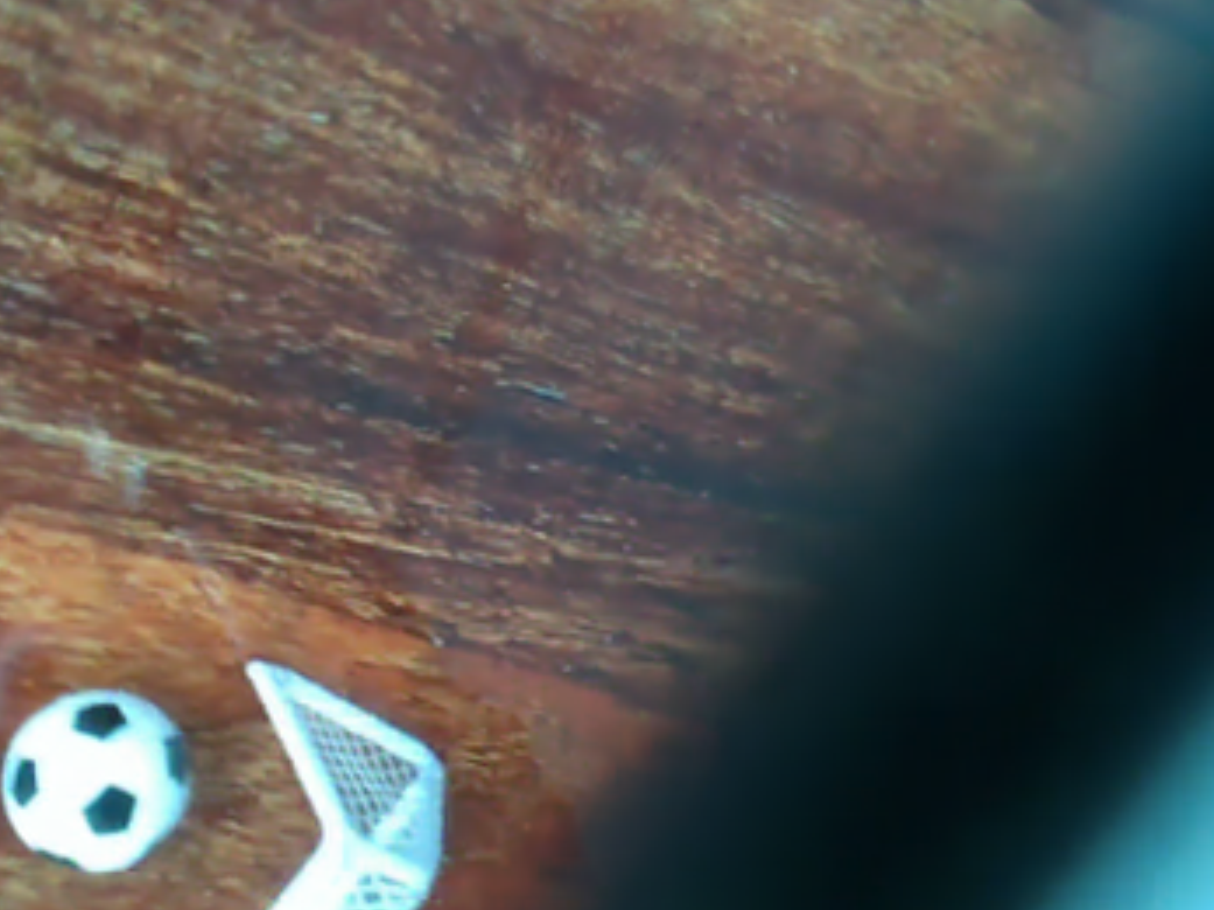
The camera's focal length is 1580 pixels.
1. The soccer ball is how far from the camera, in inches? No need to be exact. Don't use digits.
twelve inches
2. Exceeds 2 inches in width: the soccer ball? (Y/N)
N
